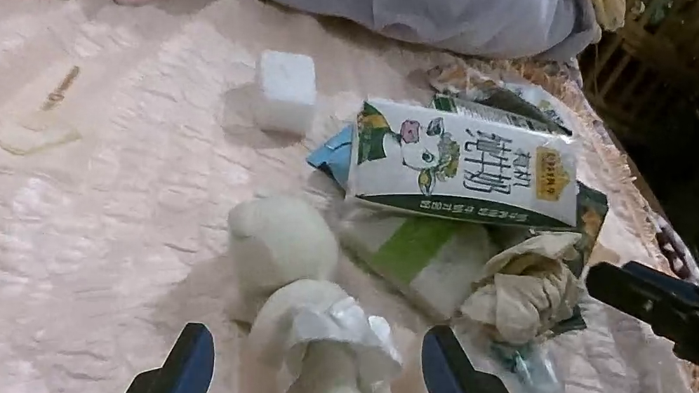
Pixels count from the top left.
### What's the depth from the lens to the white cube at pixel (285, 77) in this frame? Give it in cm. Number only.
27.3

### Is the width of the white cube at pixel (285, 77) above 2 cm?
yes

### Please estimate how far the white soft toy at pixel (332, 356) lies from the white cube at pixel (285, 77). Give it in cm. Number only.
19.6

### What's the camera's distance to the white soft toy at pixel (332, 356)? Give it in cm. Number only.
14.3

